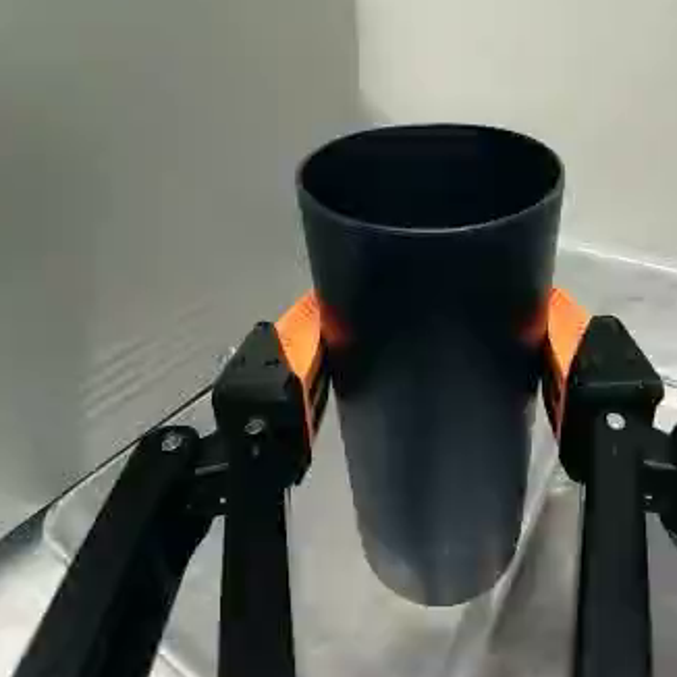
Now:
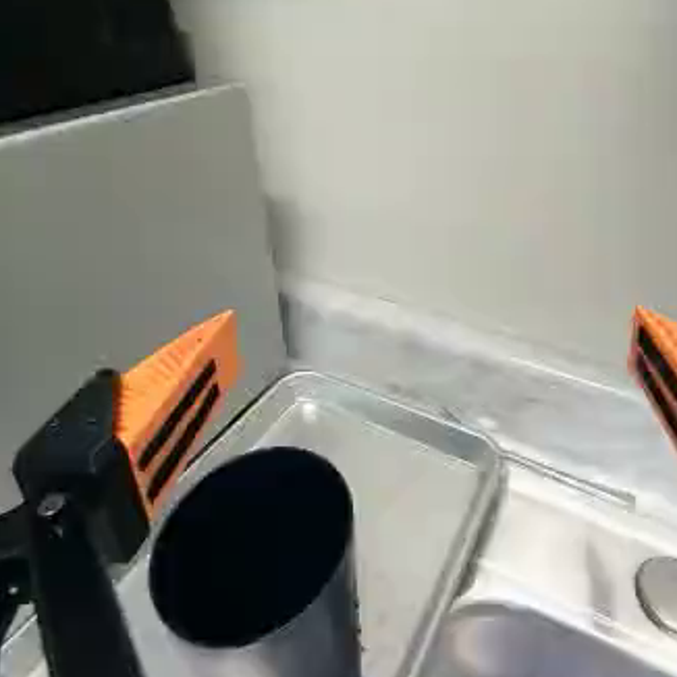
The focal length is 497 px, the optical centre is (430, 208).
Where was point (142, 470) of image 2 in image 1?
on the gripper
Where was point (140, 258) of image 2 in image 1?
[255, 98]
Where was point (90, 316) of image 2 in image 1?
[210, 140]
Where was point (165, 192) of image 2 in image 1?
[281, 38]
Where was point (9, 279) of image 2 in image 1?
[149, 70]
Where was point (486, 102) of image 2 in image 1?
out of view
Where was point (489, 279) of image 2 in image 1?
[581, 173]
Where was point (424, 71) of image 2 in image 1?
out of view
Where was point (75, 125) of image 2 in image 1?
out of view
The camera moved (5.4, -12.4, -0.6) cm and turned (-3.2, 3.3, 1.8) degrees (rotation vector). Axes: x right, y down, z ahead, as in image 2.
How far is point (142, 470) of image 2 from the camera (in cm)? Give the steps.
Same point in image 1: it moves with the camera, so can't triangulate
Estimated depth ≈ 11.9 cm
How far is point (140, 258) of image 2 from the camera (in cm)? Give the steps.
Same point in image 1: (255, 98)
Lens distortion: small
Corrected for the turn = (255, 98) rotated by (3.2, -3.3, -1.8) degrees = (215, 72)
Shift in y = 72 − 258 = -186 px
Pixels from centre = 72 − 208 = -136 px
Depth = (focal length × move down − pixels from centre × move ahead) / shift = (497 × (-12.4) − (-136) × (-0.6)) / (-186) = (-6162.8 − 81.6) / (-186) = -6244.4 / (-186) = 33.6 cm
